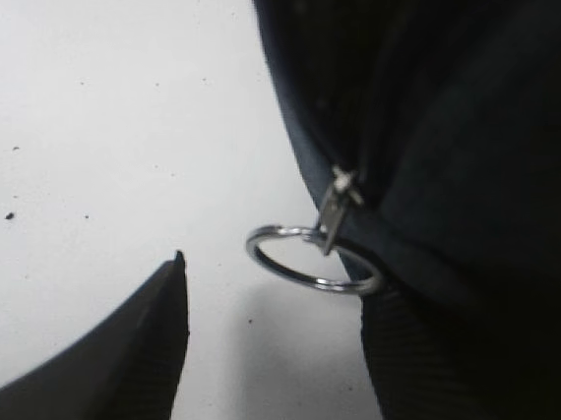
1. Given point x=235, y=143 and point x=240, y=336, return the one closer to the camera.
Point x=240, y=336.
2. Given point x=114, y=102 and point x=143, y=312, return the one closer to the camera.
Point x=143, y=312.
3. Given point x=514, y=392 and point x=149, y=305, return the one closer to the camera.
Point x=514, y=392.
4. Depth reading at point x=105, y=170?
7.7 in.
